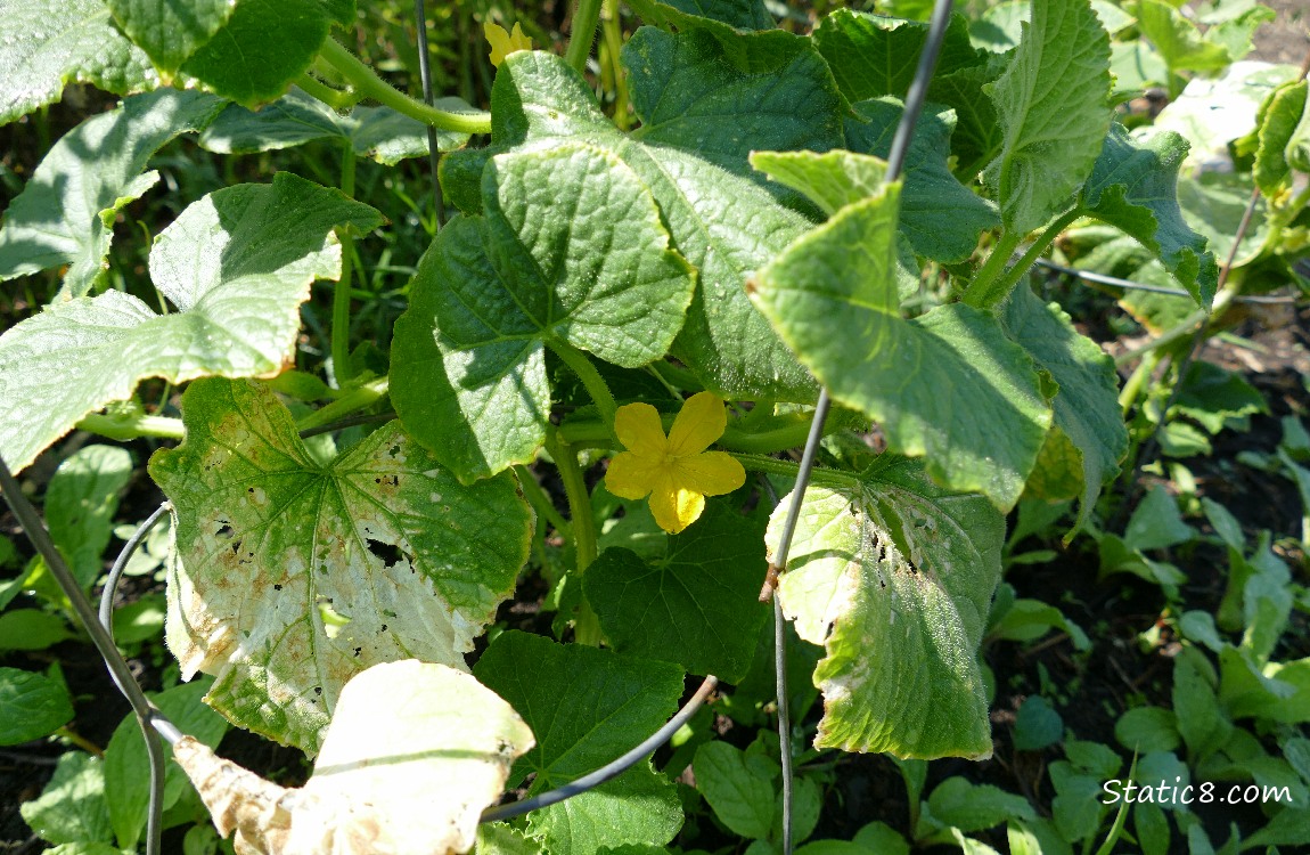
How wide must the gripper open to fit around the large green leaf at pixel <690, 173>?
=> About 13 cm
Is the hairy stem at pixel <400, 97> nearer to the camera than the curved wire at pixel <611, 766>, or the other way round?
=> The curved wire
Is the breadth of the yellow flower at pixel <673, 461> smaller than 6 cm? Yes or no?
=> Yes
